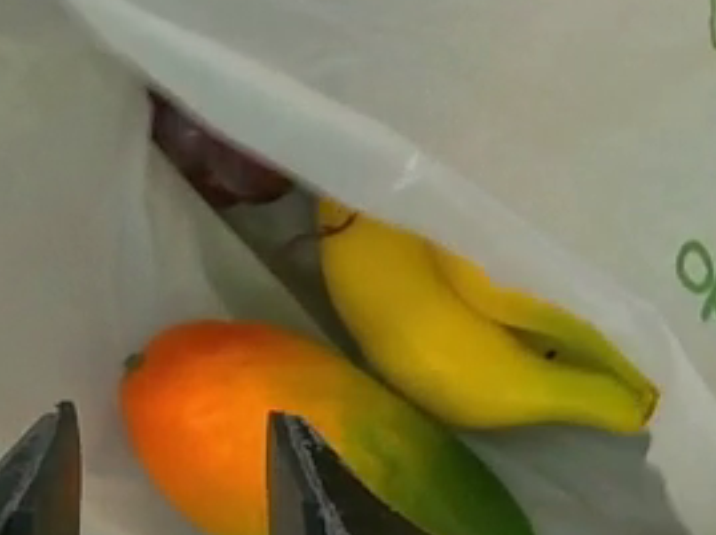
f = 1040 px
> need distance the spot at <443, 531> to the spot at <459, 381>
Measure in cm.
approximately 3.9 centimeters
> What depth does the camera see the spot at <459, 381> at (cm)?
approximately 27.6 centimeters
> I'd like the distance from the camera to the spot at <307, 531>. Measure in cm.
approximately 10.5 centimeters
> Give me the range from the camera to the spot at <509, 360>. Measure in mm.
approximately 281 millimeters
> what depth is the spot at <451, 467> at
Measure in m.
approximately 0.267 meters
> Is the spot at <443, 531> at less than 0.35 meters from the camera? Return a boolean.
true
